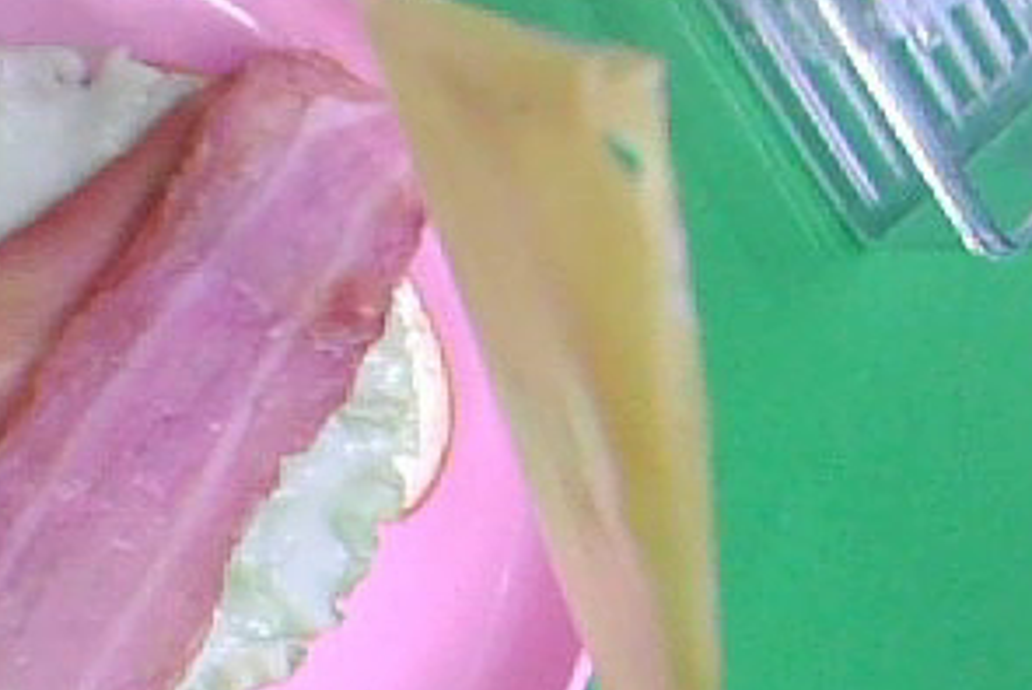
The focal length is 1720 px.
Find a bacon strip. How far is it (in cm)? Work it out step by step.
Pixel: (22, 639)
Edges: (40, 368), (250, 513)
Apparent size = √((250 - 40)² + (513 - 368)²) = 255 px
Actual size ≈ 4.0 cm
Depth = focal length × actual size / apparent size = 1720 × 4.0 / 255 = 27.0 cm
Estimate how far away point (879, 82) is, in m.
0.348
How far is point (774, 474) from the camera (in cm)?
38.3
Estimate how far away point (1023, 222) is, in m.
0.365
